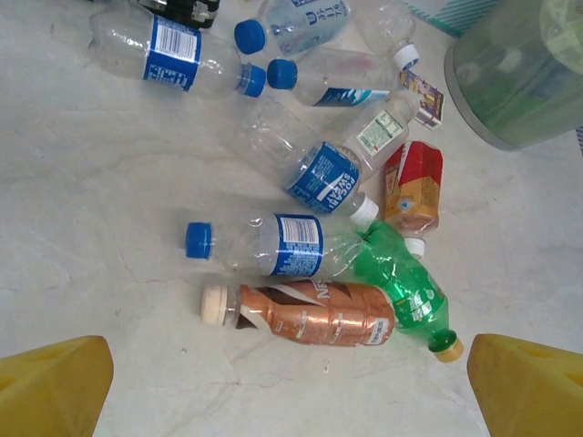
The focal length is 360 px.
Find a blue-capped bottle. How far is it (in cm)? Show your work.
Pixel: (137, 45)
Edge pixels: (164, 83), (187, 27)
Apparent size = sqrt((187 - 164)**2 + (83 - 27)**2) = 61 px
True size ~ 5.3 cm
Distance from the camera = focal length * true size / apparent size = 360 * 5.3 / 61 = 31.3 cm
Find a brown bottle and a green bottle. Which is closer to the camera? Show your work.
Brown bottle: at (306, 311), depth ~ 29.0 cm
Green bottle: at (385, 264), depth ~ 34.4 cm
Comparison: 29.0 < 34.4
Answer: brown bottle
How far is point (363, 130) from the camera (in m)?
0.368
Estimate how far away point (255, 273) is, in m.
0.311
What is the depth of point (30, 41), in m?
0.308
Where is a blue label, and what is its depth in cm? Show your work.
Pixel: (173, 59)
Edge pixels: (165, 83), (181, 25)
Apparent size = sqrt((181 - 165)**2 + (83 - 25)**2) = 60 px
True size ~ 5.1 cm
Distance from the camera = focal length * true size / apparent size = 360 * 5.1 / 60 = 30.6 cm
